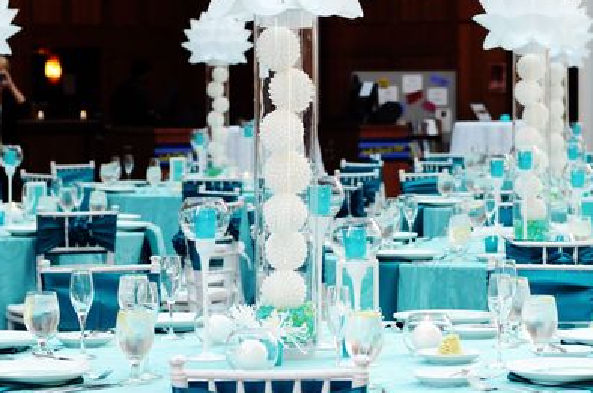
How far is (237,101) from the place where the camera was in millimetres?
24451

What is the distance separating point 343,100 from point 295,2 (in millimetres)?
19067

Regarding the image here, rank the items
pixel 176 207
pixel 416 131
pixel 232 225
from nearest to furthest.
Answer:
1. pixel 232 225
2. pixel 176 207
3. pixel 416 131

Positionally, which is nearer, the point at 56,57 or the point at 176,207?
the point at 176,207

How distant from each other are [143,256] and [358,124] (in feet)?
32.5

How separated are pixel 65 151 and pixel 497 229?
12.1 metres

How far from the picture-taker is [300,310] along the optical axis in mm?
4776

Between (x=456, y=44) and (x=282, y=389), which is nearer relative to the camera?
(x=282, y=389)

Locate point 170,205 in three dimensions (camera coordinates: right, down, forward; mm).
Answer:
(-831, 60, 12050)

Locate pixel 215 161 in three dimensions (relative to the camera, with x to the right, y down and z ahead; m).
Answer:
(-0.59, -0.25, 13.38)

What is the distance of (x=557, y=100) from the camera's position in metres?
9.39

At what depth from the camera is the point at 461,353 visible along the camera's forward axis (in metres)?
4.56

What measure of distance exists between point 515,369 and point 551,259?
8.24 feet

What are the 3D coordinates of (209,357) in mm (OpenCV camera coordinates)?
(-221, 412, 4656)

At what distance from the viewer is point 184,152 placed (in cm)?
1760

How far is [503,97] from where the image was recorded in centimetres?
2283

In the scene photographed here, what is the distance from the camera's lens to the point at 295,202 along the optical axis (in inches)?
187

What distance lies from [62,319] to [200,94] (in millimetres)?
19535

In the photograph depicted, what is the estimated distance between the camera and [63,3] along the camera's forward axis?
23459mm

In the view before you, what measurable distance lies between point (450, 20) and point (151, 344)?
63.0ft

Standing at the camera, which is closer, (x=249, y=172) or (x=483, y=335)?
(x=483, y=335)

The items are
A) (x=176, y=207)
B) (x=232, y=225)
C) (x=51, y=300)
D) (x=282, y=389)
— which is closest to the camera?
(x=282, y=389)

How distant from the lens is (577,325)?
239 inches
